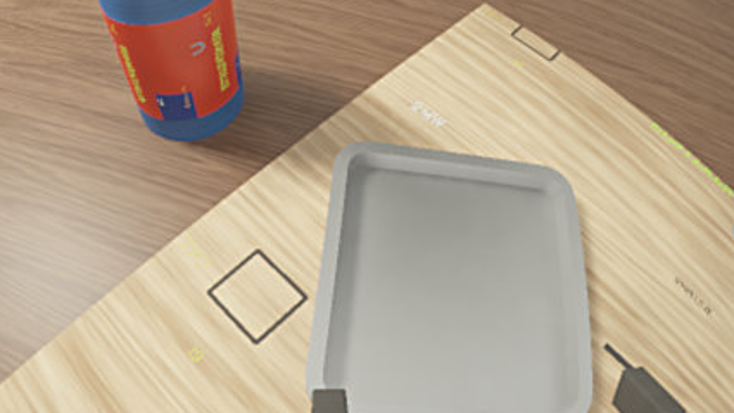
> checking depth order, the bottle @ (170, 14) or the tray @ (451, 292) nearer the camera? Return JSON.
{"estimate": "bottle"}
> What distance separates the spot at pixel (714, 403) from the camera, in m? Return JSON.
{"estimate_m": 0.178}
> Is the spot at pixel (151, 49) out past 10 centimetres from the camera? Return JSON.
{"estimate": true}
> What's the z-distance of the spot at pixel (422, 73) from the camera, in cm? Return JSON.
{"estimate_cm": 25.1}
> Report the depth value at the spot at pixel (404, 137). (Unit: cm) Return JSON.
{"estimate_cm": 22.9}
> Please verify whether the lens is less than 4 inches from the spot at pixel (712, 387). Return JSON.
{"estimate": false}
